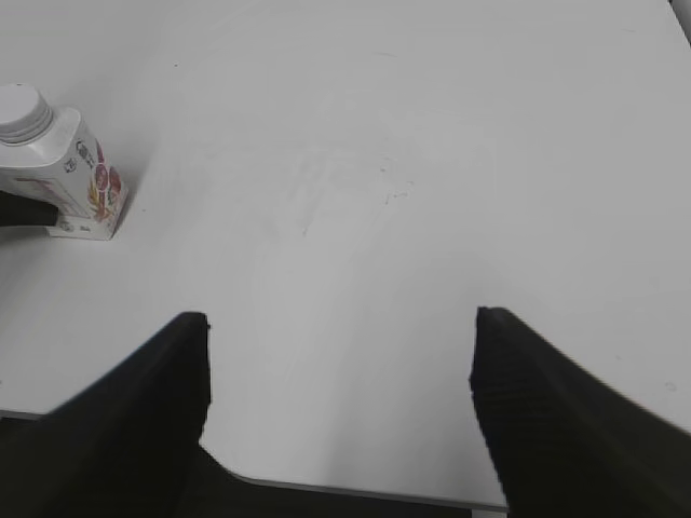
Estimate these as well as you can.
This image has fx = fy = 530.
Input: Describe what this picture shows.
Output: A mostly bare white tabletop with a white, capped container at the left edge and two dark gripper fingers reaching in from the bottom.
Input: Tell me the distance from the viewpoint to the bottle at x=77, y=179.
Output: 38.6 cm.
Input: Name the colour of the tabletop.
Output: White
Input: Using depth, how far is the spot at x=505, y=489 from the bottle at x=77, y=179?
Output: 37.3 cm.
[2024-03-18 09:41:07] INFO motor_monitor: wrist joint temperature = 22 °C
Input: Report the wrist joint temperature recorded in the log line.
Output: 22 °C
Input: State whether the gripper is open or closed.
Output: Open
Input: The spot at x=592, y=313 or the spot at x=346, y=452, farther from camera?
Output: The spot at x=592, y=313.
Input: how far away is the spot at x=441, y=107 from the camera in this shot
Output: 51.3 cm.
